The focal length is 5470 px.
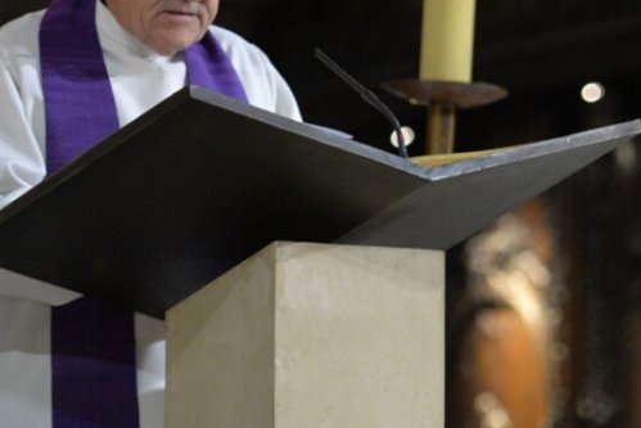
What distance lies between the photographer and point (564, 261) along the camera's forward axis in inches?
962

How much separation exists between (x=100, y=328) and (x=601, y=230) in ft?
54.7

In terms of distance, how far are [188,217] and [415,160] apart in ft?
1.00

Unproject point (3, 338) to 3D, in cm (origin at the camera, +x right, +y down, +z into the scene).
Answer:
(-44, 17, 758)

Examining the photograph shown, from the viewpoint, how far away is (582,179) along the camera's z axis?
24302mm

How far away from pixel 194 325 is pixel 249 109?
27.7 inches

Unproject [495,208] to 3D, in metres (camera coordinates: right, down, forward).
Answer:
(0.22, -0.01, 6.91)

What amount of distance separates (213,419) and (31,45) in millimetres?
1288

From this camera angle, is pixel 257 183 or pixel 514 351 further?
pixel 514 351

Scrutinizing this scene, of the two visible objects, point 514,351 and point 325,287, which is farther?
point 514,351

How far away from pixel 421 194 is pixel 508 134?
1880 centimetres

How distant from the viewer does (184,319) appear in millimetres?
6820

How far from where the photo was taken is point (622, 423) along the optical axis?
23.5 m

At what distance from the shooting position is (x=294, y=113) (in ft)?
26.6

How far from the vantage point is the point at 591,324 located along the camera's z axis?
2404 cm

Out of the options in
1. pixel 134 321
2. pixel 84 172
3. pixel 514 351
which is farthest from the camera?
pixel 514 351

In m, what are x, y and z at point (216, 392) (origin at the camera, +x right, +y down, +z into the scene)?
(-0.13, 0.22, 6.63)

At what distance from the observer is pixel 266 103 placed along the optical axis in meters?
8.11

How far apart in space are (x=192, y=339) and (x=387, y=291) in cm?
33

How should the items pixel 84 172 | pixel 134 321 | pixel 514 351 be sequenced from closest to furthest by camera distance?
pixel 84 172 < pixel 134 321 < pixel 514 351

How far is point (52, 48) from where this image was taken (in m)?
7.77

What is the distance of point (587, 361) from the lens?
24.0m

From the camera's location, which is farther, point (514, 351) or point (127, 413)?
point (514, 351)
